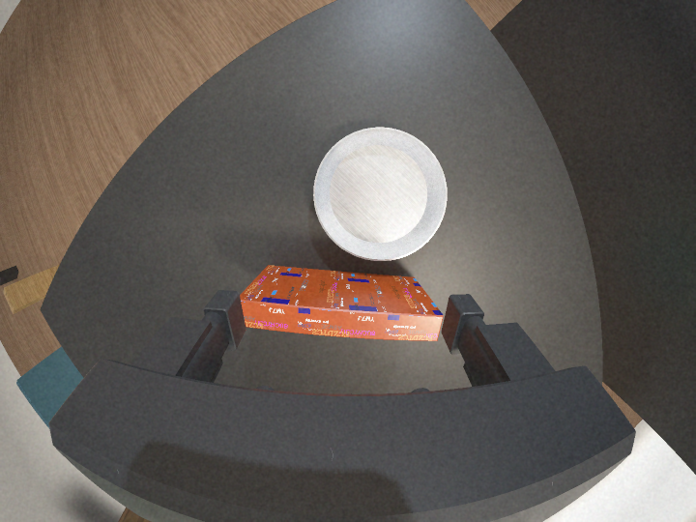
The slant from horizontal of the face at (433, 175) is 59 degrees.
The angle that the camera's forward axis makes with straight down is 15 degrees.
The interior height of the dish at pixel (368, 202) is 1.7 centimeters.
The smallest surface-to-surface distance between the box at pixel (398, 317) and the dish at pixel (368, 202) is 1.6 centimeters.
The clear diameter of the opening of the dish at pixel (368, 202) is 9.7 centimeters.
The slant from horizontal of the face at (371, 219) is 0 degrees.
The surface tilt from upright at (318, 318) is 90 degrees.
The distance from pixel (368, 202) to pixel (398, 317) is 9.7 centimeters.
